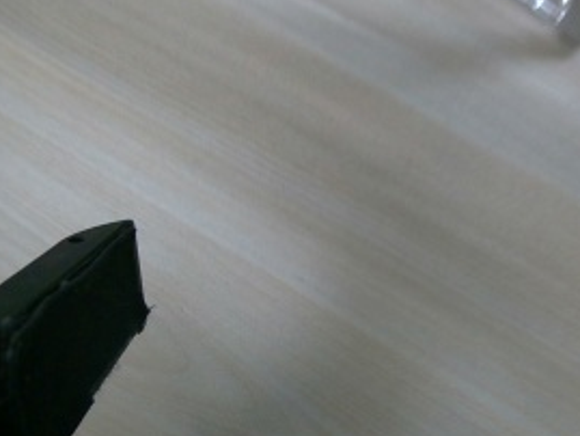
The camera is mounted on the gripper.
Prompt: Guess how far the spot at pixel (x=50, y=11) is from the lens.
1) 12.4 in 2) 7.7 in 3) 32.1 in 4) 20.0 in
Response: 2

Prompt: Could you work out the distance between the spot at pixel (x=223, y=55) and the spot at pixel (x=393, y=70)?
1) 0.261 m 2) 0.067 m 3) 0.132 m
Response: 2

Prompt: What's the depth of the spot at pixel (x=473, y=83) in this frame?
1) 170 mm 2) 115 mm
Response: 1

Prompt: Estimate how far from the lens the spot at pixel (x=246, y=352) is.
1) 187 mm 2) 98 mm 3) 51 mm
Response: 1

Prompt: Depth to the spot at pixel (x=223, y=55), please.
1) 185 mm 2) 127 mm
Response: 1

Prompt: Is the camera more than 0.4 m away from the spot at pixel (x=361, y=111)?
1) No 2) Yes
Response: 1

